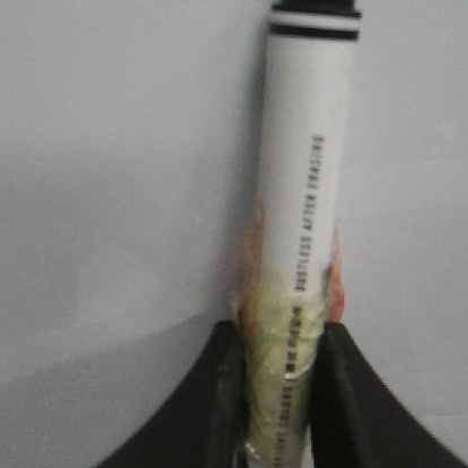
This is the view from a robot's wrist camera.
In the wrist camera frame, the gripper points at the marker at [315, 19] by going up.
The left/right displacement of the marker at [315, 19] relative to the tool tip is 0.006 m right.
